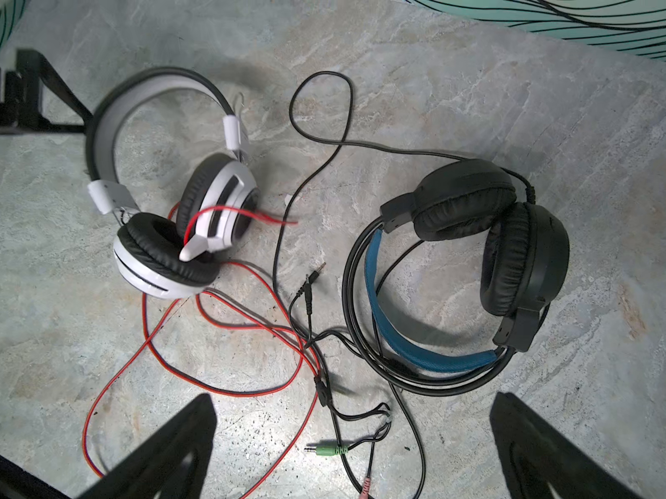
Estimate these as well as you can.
Best lateral move for the gripper to line up with the green plug at (327,449): left.
The horizontal direction the green plug at (327,449) must move in the image to reach the black headphones at (506,243) is right.
In this shot, the vertical image direction of the green plug at (327,449) with respect to the black headphones at (506,243) is down.
